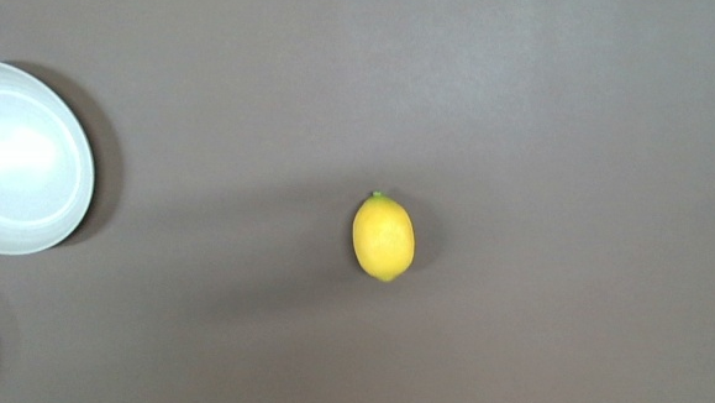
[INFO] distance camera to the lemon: 0.47 m
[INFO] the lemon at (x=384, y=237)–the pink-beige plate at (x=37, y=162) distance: 0.38 m
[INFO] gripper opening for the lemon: 0.06 m
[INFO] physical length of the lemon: 0.09 m
